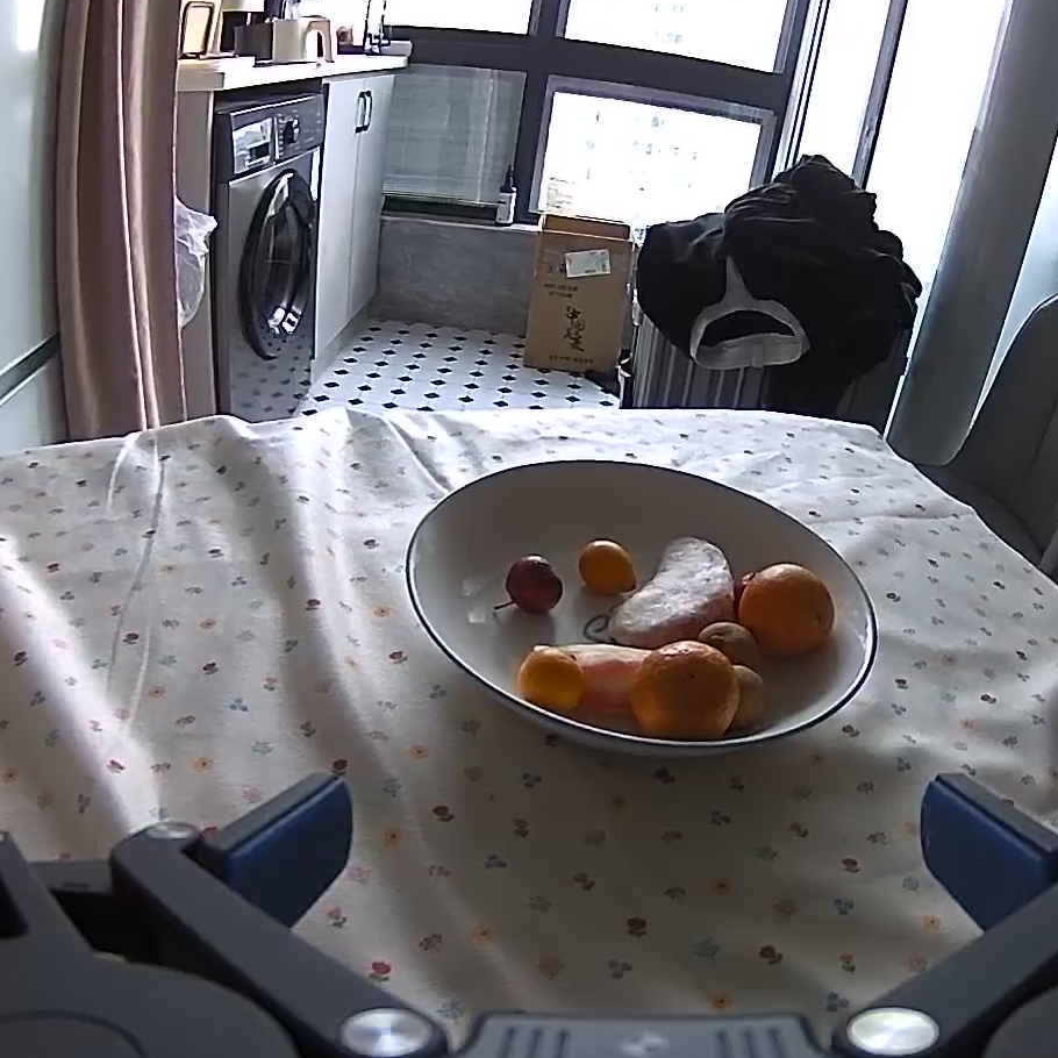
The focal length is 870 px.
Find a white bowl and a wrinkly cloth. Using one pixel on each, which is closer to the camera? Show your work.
White bowl: pixel (557, 505), depth: about 43.9 cm
Wrinkly cloth: pixel (72, 645), depth: about 32.1 cm
Compare the depths: 32.1 < 43.9
Answer: wrinkly cloth
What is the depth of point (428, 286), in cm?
275.8
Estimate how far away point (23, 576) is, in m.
0.346
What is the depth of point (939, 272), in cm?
134.3
